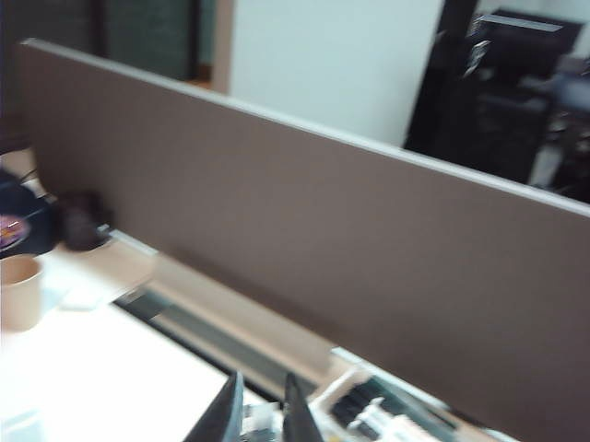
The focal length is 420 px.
Prompt: What depth would a depth sensor at the camera report for the surface at (525,162) (cm)? Answer in a sentence.
Response: The z-distance from the camera to the surface at (525,162) is 191 centimetres.

Prompt: What's the straight distance from the surface at (494,41) over to the surface at (365,52) (cm)? Answer in a sentence.
Response: The estimated distance from the surface at (365,52) to the surface at (494,41) is 67 centimetres.

Prompt: Please report the distance between the lens and the surface at (212,140). Answer in cm. Answer in a sentence.
Response: The camera depth at the surface at (212,140) is 63 centimetres.

Prompt: Could you estimate how far the surface at (494,41) is from the camera (cm)? Answer in a sentence.
Response: The surface at (494,41) appears at a camera distance of 215 centimetres.

